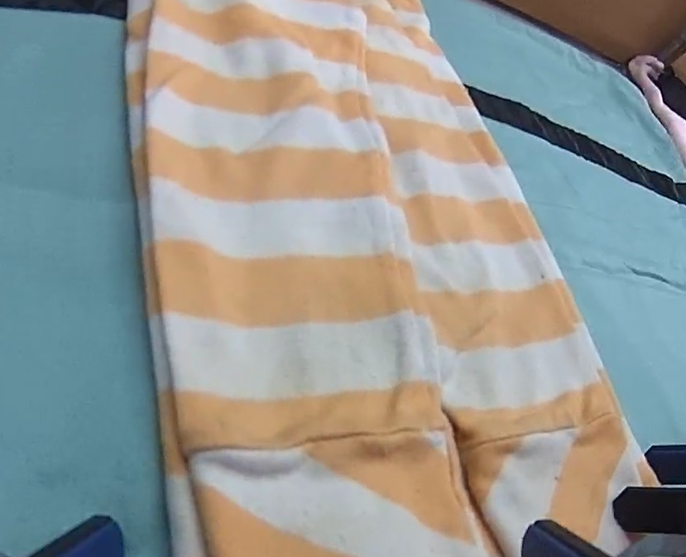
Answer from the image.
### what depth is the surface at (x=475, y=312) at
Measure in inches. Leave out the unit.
9.1

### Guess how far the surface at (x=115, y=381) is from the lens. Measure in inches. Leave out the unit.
6.4

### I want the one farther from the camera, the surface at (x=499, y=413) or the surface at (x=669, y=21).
surface at (x=669, y=21)

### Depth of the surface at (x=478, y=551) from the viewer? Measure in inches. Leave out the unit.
6.4

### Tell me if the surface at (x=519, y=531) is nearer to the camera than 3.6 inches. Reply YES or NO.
NO

